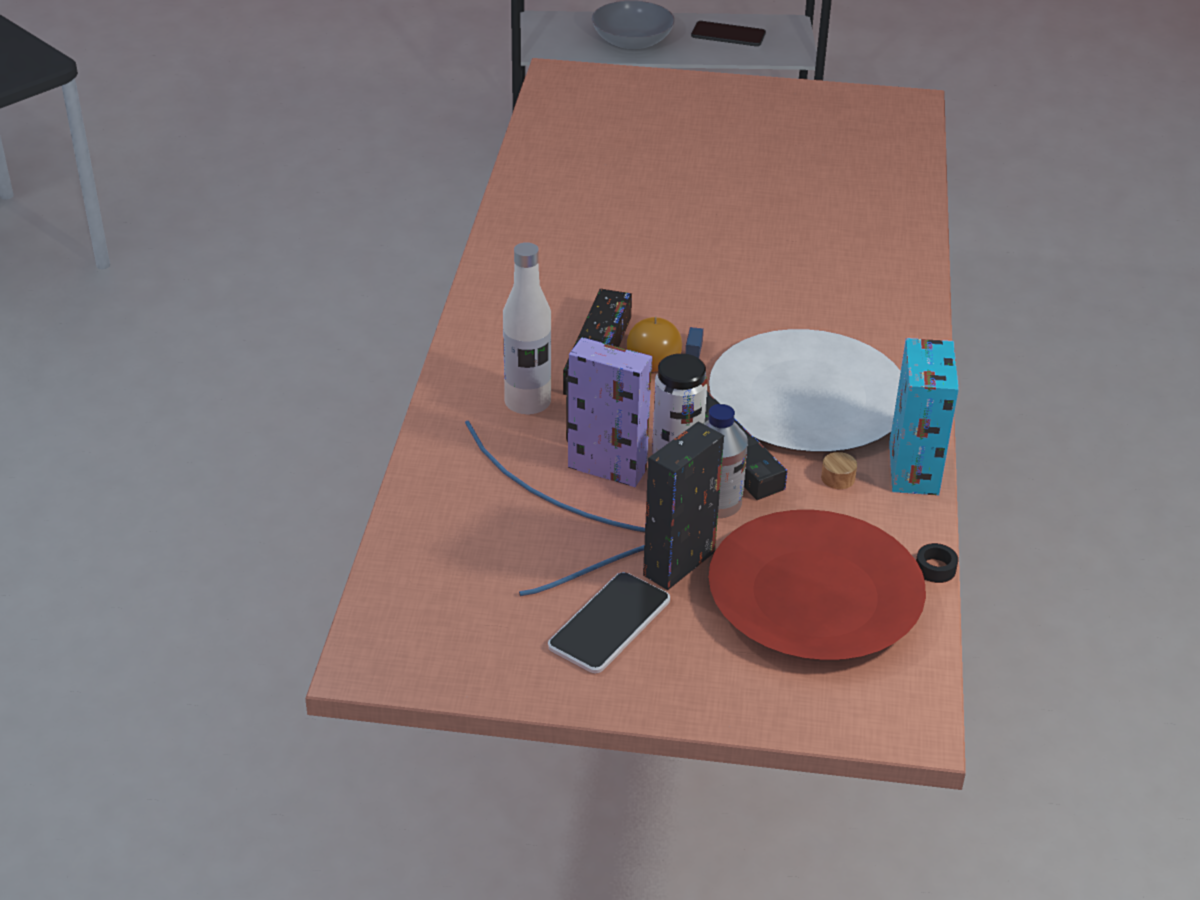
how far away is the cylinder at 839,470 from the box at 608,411 about 0.29m
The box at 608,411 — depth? about 2.11m
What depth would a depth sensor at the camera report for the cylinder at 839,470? about 2.16m
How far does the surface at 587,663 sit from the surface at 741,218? about 0.95m
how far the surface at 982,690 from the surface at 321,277 about 1.65m
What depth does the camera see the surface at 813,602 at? about 2.02m
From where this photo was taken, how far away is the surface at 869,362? about 2.36m
